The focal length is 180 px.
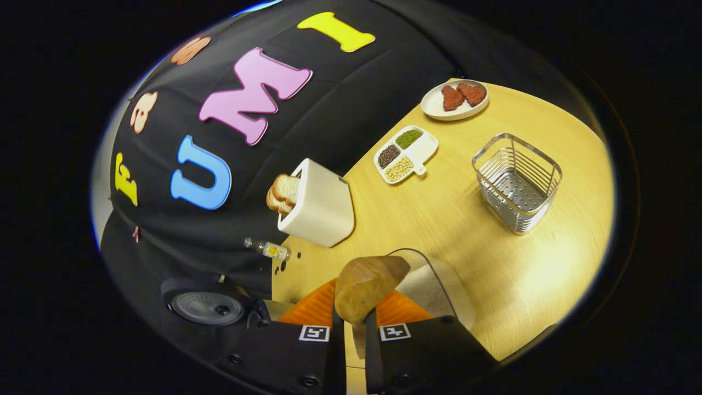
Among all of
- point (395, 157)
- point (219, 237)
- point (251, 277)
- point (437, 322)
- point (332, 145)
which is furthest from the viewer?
point (251, 277)

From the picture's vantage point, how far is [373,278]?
3.48 inches

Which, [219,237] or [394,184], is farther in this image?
[219,237]

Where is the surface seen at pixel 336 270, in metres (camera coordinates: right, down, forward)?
(-0.039, 0.193, 0.407)

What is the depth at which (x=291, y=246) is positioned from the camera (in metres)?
0.675

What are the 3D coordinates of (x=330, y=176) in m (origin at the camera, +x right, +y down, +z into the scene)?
(-0.060, -0.079, 0.480)

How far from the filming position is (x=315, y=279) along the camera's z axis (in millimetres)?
454

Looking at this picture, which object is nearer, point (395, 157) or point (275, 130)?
point (395, 157)

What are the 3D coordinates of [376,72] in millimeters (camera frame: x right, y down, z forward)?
(87, -526, 458)

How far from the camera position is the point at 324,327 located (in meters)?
0.064

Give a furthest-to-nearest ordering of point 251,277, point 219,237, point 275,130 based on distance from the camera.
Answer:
point 251,277 > point 219,237 > point 275,130

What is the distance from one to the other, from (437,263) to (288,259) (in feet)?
1.878

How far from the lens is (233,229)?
2.356 feet

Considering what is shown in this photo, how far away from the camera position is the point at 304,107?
494 millimetres

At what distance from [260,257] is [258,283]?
30.5 centimetres

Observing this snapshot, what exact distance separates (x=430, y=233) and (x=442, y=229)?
2.4 cm

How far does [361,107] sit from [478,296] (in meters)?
0.662

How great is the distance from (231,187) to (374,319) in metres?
0.734

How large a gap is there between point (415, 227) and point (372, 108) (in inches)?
19.78

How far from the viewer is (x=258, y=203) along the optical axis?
673mm

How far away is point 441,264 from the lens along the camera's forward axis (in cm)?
22.8

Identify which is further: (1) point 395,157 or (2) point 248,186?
(2) point 248,186

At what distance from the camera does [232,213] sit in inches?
26.79
